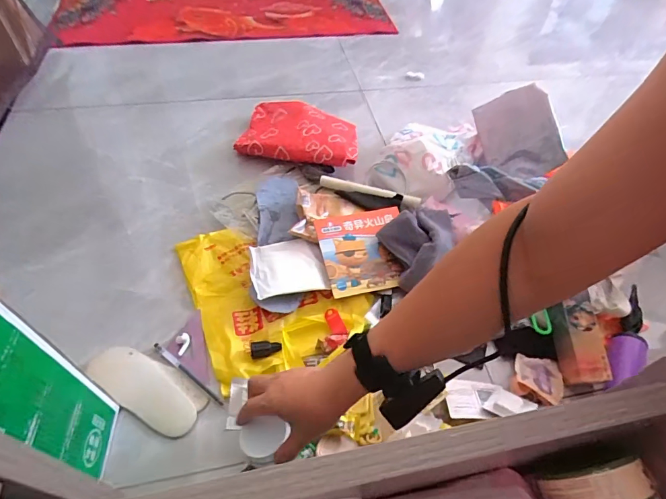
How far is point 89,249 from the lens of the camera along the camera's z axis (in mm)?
711

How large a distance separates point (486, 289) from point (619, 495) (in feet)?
0.512

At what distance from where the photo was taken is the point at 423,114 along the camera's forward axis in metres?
1.129

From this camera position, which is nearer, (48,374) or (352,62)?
(48,374)

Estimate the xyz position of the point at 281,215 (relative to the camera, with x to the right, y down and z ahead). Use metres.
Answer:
(-0.092, -0.061, 0.736)

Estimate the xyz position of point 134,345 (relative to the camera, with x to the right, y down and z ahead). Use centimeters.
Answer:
(-28.6, 13.8, 59.5)

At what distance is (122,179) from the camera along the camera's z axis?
801 mm

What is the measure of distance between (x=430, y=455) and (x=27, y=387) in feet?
1.135

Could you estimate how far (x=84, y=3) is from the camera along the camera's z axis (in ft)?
4.440

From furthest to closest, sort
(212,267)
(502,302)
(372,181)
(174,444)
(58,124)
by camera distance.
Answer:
(58,124)
(372,181)
(212,267)
(174,444)
(502,302)

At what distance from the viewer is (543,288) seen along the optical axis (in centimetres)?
31.5

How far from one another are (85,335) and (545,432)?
1.949ft

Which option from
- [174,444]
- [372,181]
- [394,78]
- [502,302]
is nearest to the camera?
[502,302]

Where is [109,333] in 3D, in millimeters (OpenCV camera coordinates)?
(-323, 122, 597)

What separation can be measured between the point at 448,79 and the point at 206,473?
1.085 meters

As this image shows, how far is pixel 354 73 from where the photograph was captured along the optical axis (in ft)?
3.715

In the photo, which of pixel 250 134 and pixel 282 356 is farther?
pixel 250 134

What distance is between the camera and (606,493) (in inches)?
8.68

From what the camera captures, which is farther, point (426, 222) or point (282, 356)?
point (426, 222)

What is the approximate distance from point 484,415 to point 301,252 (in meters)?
0.353

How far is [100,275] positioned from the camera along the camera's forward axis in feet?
2.248

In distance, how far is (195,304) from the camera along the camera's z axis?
635 millimetres

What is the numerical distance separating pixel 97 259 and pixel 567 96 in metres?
1.217
